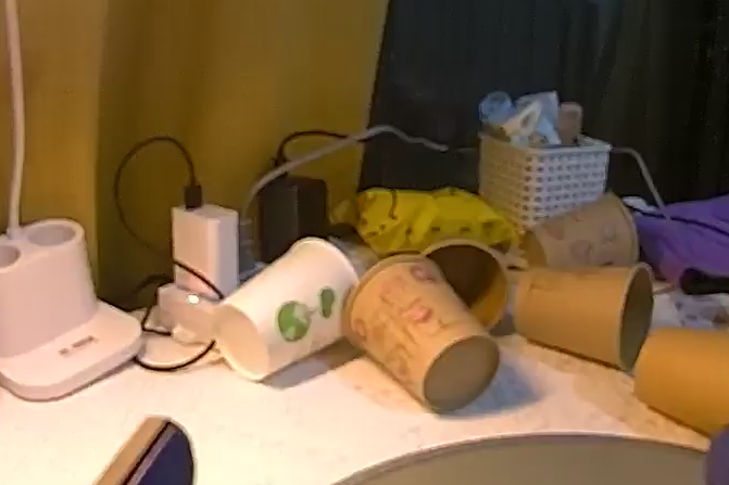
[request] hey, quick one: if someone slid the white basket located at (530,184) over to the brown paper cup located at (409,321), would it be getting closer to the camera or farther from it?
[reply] Closer.
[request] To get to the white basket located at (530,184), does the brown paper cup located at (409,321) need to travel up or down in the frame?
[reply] Up.
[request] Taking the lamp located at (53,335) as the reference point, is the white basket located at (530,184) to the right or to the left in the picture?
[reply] Right.
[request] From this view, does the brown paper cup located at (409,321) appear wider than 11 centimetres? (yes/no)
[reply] No.
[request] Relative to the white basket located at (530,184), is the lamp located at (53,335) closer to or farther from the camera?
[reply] Closer.
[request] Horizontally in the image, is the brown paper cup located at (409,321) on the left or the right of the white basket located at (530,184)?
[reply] Left.
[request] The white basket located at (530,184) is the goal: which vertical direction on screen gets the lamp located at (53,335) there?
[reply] Up.
